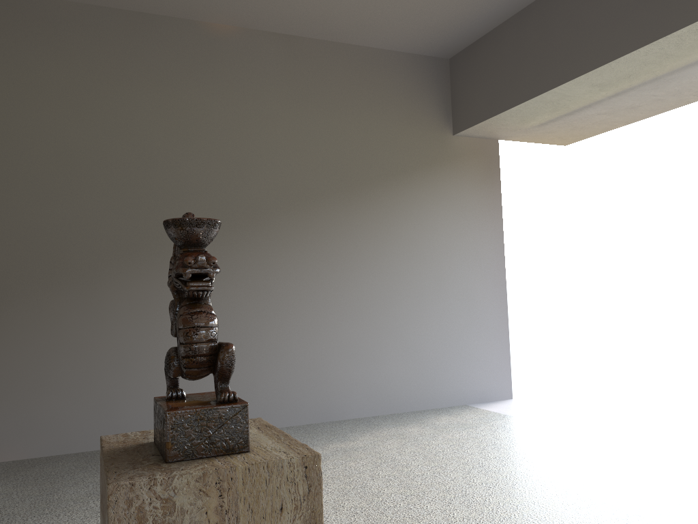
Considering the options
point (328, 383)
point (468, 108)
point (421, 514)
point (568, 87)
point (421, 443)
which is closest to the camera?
point (421, 514)

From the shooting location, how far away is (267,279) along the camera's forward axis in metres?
4.50

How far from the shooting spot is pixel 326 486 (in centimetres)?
299

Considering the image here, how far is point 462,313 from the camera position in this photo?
5168 mm

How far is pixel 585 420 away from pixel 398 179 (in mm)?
2323

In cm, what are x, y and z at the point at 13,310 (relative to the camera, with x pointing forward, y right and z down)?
(381, -211, 34)

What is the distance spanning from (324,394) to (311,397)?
111 mm

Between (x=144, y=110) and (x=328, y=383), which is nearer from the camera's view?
(x=144, y=110)

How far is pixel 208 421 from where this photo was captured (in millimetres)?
883

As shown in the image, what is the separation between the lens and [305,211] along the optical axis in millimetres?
4664

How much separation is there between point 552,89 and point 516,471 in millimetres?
2547

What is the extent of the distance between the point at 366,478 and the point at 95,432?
1937 millimetres

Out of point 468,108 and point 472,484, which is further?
point 468,108

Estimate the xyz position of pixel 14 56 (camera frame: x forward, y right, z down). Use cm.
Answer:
(393, -217, -129)

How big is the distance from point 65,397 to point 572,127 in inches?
174

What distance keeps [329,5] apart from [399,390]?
2.96 m

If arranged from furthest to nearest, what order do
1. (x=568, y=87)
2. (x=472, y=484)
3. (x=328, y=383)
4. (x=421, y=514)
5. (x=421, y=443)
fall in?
(x=328, y=383) > (x=568, y=87) > (x=421, y=443) > (x=472, y=484) > (x=421, y=514)

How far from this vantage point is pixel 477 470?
3.18 metres

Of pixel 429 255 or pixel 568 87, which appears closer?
pixel 568 87

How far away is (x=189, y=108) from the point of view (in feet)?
14.3

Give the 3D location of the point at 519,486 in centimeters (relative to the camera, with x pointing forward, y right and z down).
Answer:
(290, 82, 110)

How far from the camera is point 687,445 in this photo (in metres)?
3.53

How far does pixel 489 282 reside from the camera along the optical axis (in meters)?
5.30
